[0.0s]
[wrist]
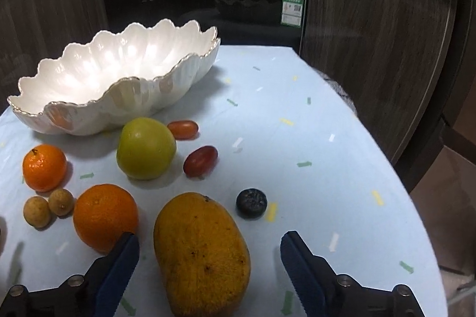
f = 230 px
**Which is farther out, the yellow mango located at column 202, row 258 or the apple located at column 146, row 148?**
the apple

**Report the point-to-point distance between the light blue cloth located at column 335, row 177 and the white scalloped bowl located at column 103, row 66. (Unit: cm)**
about 37.5 cm

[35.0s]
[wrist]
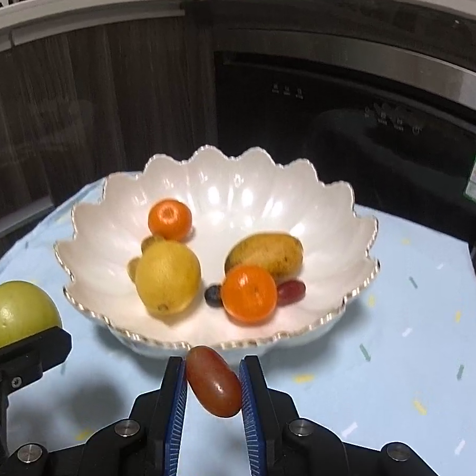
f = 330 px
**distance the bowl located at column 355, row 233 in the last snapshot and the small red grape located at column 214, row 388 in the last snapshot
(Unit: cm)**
about 22.6 cm

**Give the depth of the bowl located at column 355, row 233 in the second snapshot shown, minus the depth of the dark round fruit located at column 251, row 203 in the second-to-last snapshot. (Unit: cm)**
12.9 cm

